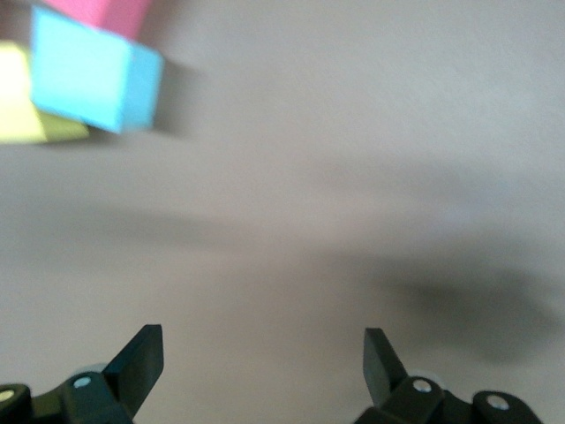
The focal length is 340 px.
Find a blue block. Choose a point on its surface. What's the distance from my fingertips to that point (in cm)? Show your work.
Where the fingertips would meet: pixel (263, 345), depth ≈ 16.4 cm
Blue block: pixel (97, 79), depth ≈ 22.6 cm
Forward = object depth - fingertip depth = 22.6 - 16.4 = 6.2 cm
Right of the fingertips ≈ -11.5 cm
Down from the fingertips ≈ -15.3 cm
Straight-line distance = √(forward² + right² + down²) = √(6.2² + (-11.5)² + (-15.3)²) = 20.1 cm
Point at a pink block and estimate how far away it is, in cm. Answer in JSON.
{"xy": [120, 17], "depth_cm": 24.3}
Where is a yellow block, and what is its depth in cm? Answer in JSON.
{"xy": [24, 124], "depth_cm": 23.5}
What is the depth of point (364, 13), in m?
0.270
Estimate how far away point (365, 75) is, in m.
0.284
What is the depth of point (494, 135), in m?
0.302
